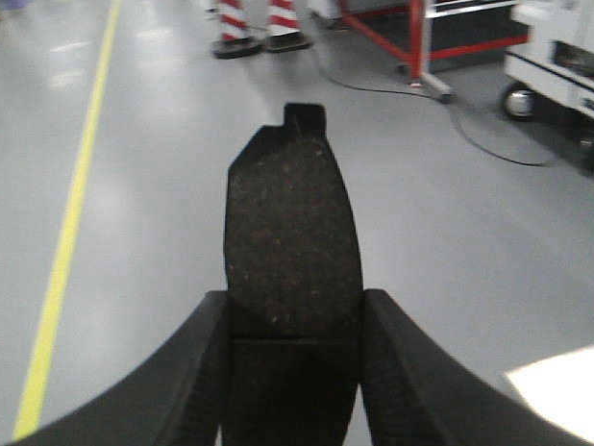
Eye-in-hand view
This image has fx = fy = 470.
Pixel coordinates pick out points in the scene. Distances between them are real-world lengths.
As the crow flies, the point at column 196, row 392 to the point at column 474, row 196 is 195 centimetres.
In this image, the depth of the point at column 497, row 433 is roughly 7 centimetres.
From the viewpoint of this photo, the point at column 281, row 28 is 357 centimetres away.
